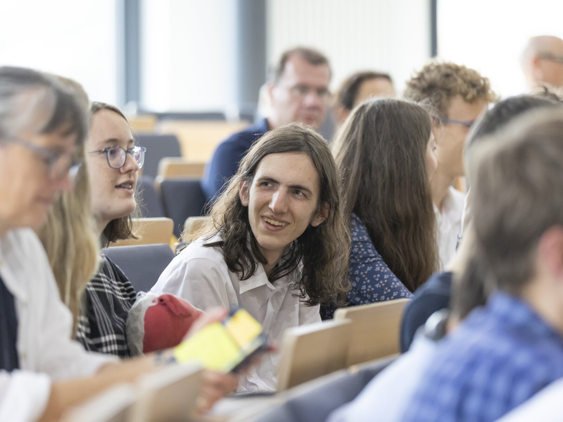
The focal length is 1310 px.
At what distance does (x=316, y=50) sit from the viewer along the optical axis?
8.39m

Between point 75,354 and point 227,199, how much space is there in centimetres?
167

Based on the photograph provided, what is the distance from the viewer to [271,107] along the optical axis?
8.30 m

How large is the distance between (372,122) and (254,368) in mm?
1064

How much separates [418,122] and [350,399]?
2.42 m

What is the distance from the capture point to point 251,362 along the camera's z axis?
2.11 m

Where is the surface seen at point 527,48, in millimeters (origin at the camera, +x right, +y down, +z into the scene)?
(1460, -965, 7800)

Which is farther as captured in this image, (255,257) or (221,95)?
(221,95)

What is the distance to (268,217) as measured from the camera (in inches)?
154

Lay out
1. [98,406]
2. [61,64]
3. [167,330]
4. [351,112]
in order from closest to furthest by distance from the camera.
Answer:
[98,406] → [167,330] → [351,112] → [61,64]

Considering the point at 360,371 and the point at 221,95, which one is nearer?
the point at 360,371

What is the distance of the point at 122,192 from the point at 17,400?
6.93 feet

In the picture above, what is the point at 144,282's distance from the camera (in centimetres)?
408

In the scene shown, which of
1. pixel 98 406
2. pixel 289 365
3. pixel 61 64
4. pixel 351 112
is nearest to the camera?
pixel 98 406

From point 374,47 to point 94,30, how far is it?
145 inches

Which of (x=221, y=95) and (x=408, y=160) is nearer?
(x=408, y=160)

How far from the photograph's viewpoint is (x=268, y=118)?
8.02 meters

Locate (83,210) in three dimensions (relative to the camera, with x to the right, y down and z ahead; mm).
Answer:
(-427, -1, 2831)

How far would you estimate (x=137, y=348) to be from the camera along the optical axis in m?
3.09

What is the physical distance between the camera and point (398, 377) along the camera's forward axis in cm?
178

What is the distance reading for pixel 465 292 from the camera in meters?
1.90

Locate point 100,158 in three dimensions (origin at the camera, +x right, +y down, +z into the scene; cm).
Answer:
(-56, -16, 405)

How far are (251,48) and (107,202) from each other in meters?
12.0
